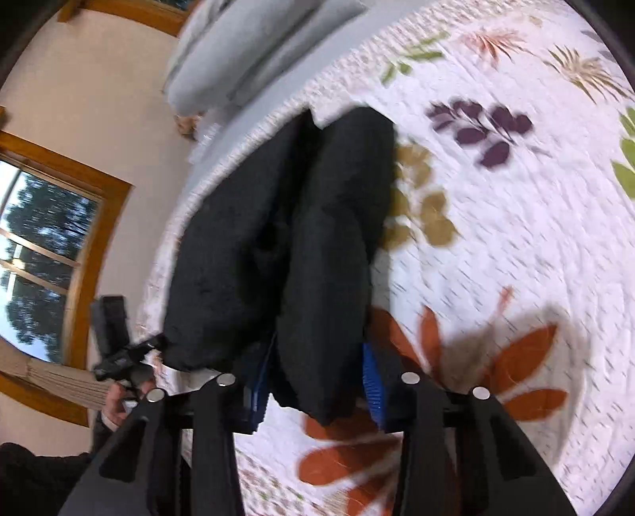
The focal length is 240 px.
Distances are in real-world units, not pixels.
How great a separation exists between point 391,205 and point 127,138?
2025mm

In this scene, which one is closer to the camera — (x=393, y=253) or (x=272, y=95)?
(x=393, y=253)

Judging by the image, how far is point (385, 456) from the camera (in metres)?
0.106

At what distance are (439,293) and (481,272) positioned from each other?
0.026 m

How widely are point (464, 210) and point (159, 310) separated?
77.4 centimetres

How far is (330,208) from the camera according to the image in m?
0.128

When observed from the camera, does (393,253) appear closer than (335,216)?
No

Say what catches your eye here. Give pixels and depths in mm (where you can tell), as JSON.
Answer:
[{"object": "leafy bedspread", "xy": [516, 237], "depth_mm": 96}, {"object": "pants", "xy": [317, 237], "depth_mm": 123}, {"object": "wood-framed window", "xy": [47, 253]}]

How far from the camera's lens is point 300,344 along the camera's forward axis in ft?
0.376

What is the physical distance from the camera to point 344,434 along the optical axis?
0.433 feet

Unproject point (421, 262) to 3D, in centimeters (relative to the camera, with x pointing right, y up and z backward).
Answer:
(6.2, 0.4, -13.7)

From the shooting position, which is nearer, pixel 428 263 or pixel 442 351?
pixel 442 351

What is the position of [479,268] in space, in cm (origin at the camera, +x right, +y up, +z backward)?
(8.5, 0.1, -10.9)

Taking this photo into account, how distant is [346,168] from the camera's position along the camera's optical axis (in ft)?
0.443

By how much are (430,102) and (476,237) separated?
5.44 inches

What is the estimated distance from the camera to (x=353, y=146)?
5.47 inches

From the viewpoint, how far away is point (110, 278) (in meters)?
1.131

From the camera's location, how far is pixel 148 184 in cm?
135.8
